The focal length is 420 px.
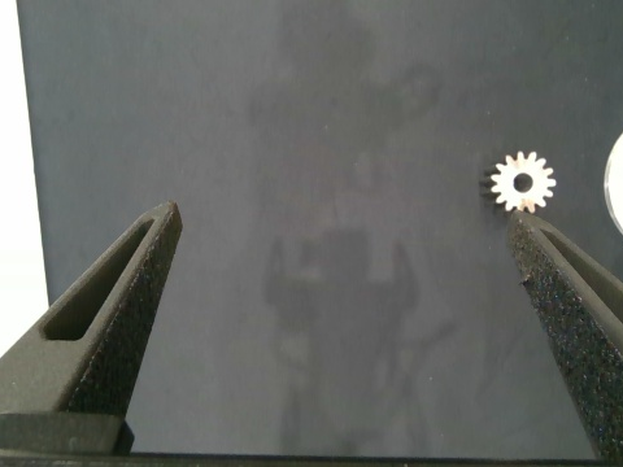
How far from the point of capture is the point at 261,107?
381 millimetres

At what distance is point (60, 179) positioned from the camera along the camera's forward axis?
1.301 ft

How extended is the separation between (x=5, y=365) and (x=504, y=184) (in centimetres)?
35.3

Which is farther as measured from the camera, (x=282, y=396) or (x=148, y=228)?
(x=282, y=396)

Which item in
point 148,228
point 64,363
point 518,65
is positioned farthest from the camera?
point 518,65

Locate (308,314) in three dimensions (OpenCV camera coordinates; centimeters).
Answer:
(-0.3, 7.5, 38.8)

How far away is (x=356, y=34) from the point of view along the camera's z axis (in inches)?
14.68

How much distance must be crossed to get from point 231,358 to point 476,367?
0.225m

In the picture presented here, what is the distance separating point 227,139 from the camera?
385mm

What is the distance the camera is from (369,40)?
37.3 cm

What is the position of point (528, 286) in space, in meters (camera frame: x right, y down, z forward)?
(0.059, 0.014, 0.115)

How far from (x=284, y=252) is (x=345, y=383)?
0.438ft

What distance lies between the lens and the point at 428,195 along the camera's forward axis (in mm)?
375

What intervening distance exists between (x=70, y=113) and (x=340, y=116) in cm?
25.4

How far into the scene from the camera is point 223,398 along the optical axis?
0.397 meters

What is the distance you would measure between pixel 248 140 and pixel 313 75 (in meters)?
0.082

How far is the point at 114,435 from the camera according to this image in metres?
0.060

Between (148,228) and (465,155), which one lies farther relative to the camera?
(465,155)

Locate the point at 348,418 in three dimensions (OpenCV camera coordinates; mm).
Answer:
(34, 171, 390)

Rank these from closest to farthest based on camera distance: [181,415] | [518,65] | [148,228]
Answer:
[148,228] → [518,65] → [181,415]

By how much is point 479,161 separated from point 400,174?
0.070 meters

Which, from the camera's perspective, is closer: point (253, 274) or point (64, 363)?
point (64, 363)

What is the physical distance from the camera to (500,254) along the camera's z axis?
373 mm
